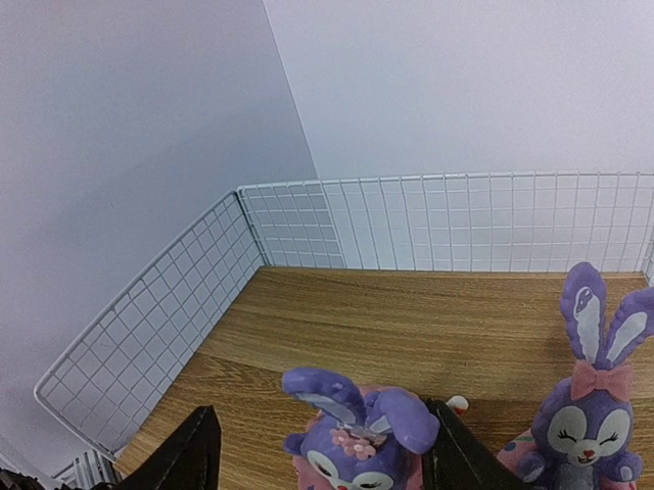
jaw alignment to the pink bow at column 589, row 380 - 82 millimeters right, then 16 millimeters up.
range to the purple bunny at column 582, row 424 from gripper tips - 83 millimeters.
the pink bow at column 589, row 380 depth estimate - 80 millimeters.
